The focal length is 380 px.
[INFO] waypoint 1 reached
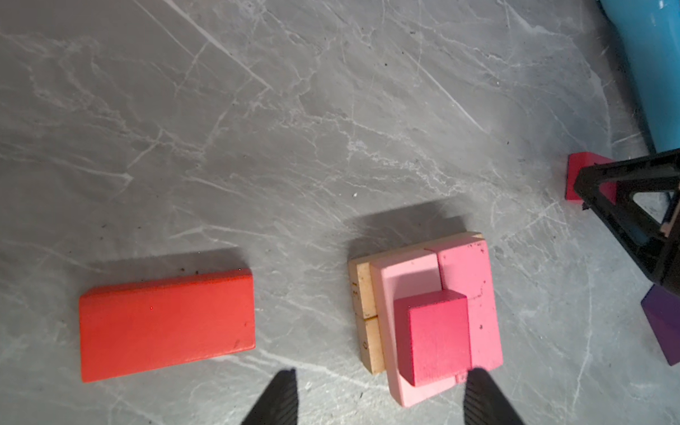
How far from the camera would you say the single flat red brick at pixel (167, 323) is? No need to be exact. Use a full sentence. The camera depth at the single flat red brick at pixel (167, 323) is 6 inches.
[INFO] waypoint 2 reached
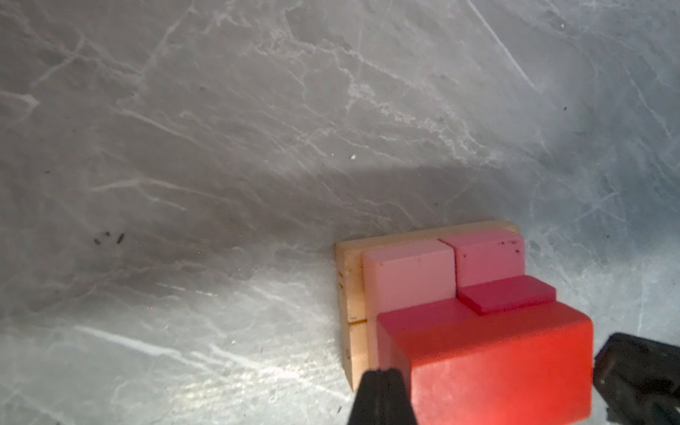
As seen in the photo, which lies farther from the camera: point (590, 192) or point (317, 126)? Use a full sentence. Comparing how far point (590, 192) and point (317, 126) are from the camera, the farther is point (590, 192).
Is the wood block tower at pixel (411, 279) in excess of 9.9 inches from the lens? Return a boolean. false
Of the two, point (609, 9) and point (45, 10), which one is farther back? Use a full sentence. Looking at point (609, 9) and point (45, 10), the one further back is point (609, 9).
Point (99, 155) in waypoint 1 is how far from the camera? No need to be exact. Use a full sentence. In camera coordinates, point (99, 155) in waypoint 1 has a depth of 6 inches.
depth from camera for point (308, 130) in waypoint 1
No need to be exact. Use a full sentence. By my estimate, point (308, 130) in waypoint 1 is 7 inches from the camera.
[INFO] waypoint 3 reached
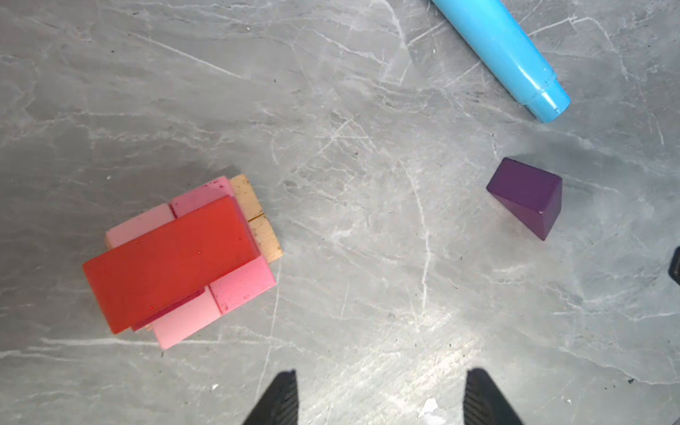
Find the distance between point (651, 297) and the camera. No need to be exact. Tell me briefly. Point (651, 297) appears at a camera distance of 11 inches.
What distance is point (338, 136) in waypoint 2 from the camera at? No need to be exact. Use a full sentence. From where the picture was taken, point (338, 136) in waypoint 2 is about 6 inches away.
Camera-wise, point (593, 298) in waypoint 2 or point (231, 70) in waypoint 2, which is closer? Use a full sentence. Of point (231, 70) in waypoint 2 and point (593, 298) in waypoint 2, the one nearer the lens is point (231, 70) in waypoint 2.
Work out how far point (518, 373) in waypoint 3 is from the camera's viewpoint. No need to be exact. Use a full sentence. In camera coordinates, point (518, 373) in waypoint 3 has a depth of 10 inches.
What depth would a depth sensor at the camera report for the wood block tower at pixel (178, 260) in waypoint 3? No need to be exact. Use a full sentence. In camera coordinates, the wood block tower at pixel (178, 260) in waypoint 3 has a depth of 7 inches.
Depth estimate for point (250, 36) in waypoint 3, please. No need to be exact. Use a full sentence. Along the camera's viewing axis, point (250, 36) in waypoint 3 is 9 inches out.
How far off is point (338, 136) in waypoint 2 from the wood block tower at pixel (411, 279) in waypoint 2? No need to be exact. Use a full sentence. Measured in 3D, the distance from the wood block tower at pixel (411, 279) in waypoint 2 to point (338, 136) in waypoint 2 is 2 inches.
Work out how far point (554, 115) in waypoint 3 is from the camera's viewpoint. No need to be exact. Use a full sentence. Point (554, 115) in waypoint 3 lies at roughly 10 inches from the camera.
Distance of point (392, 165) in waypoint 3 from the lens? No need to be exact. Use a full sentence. The distance from the camera to point (392, 165) in waypoint 3 is 10 inches.
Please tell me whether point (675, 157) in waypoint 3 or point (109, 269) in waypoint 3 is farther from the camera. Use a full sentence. Comparing point (675, 157) in waypoint 3 with point (109, 269) in waypoint 3, the object at greater depth is point (675, 157) in waypoint 3.
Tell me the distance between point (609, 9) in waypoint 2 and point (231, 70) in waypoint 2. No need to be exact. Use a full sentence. The straight-line distance between point (609, 9) in waypoint 2 and point (231, 70) in waypoint 2 is 7 inches.
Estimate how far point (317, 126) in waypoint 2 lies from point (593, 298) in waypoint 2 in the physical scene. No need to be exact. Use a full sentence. Point (317, 126) in waypoint 2 lies at a distance from point (593, 298) in waypoint 2 of about 6 inches.
